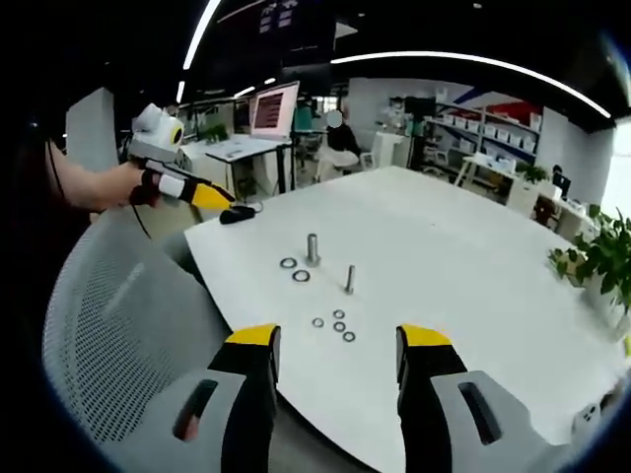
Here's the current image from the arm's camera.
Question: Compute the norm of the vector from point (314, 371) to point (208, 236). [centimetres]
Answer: approximately 43.8 centimeters

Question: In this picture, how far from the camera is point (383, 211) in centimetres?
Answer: approximately 64.3 centimeters

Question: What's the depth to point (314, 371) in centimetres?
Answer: approximately 23.2 centimeters

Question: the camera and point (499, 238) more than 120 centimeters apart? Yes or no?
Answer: no

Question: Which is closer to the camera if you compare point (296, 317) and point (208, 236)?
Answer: point (296, 317)

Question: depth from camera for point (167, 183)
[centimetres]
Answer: approximately 18.9 centimeters

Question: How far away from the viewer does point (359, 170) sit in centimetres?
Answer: approximately 247.0 centimeters

